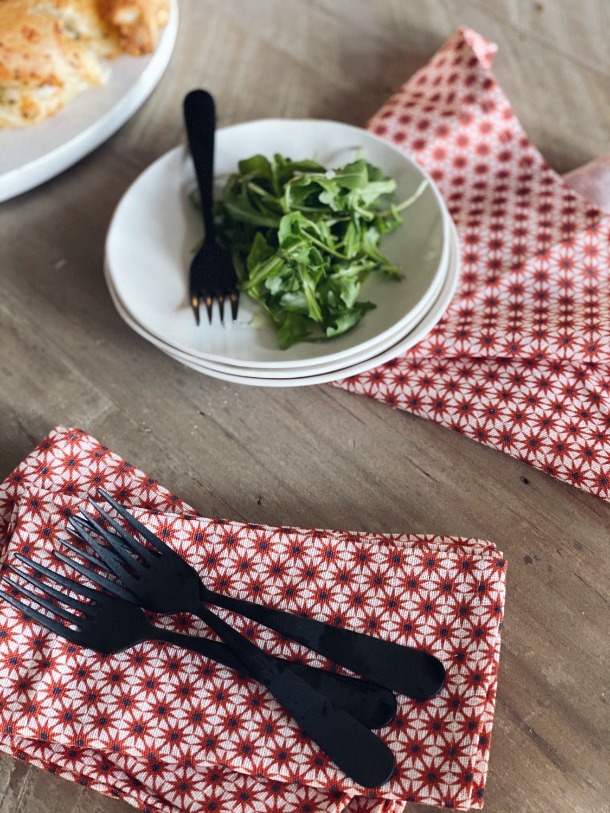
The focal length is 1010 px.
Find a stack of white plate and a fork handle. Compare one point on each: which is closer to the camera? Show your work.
Stack of white plate: pixel (254, 339), depth: about 49.6 cm
Fork handle: pixel (320, 679), depth: about 39.6 cm
Depths: 39.6 < 49.6
Closer to the camera: fork handle
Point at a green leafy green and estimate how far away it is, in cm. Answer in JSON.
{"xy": [308, 240], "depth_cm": 48.8}
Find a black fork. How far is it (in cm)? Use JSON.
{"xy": [190, 596], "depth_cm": 41.4}
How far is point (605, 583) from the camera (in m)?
0.441
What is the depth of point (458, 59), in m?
0.595
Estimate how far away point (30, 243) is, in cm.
55.8
